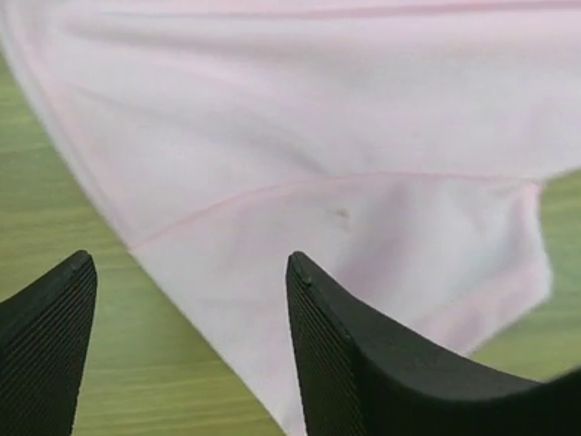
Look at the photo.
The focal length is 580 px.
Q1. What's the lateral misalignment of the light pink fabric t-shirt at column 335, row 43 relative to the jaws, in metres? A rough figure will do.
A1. Right: 0.06 metres

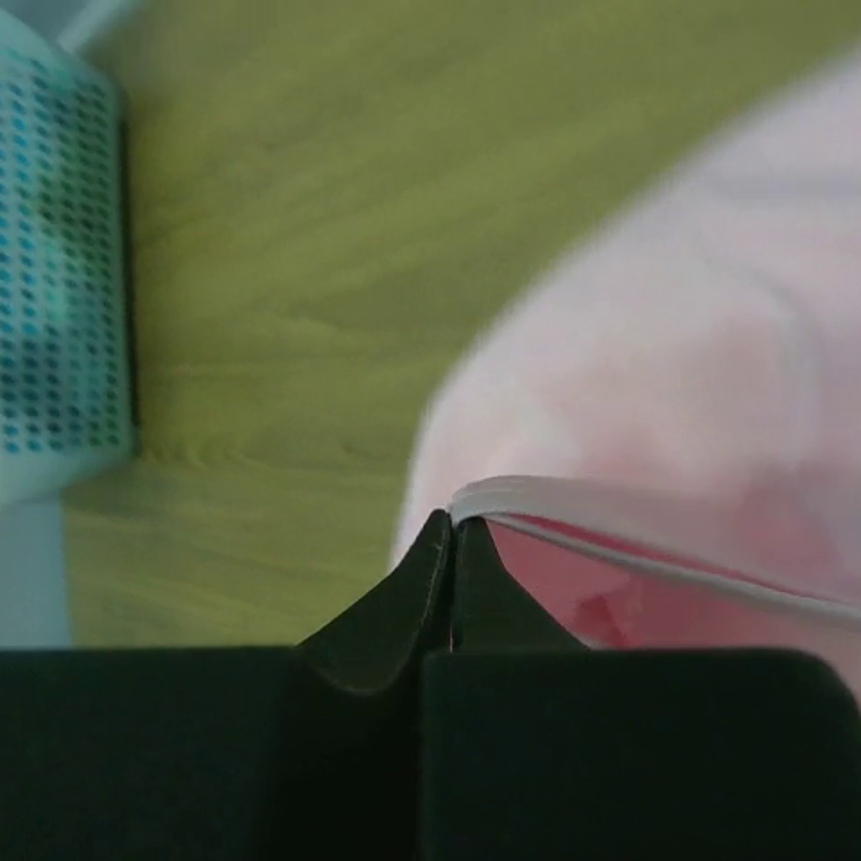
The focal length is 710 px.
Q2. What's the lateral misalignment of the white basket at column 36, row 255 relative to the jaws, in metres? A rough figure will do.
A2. Left: 0.27 metres

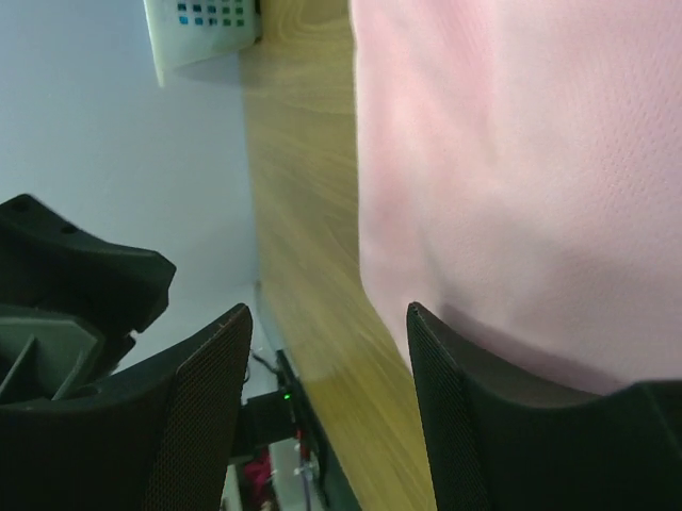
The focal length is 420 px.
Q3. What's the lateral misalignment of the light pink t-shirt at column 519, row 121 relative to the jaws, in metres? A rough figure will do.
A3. Right: 0.05 metres

